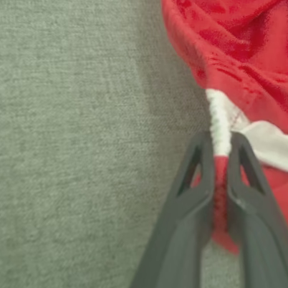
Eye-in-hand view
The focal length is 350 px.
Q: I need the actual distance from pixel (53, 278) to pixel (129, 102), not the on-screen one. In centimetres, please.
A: Close to 6 centimetres.
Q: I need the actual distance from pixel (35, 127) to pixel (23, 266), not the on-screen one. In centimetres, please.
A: Close to 4 centimetres.
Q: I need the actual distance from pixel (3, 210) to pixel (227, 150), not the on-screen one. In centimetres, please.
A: Close to 7 centimetres.
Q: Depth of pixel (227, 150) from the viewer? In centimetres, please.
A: Approximately 10 centimetres.
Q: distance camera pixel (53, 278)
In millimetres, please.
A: 108 millimetres or so.
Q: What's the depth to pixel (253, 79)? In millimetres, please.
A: Its depth is about 117 millimetres.
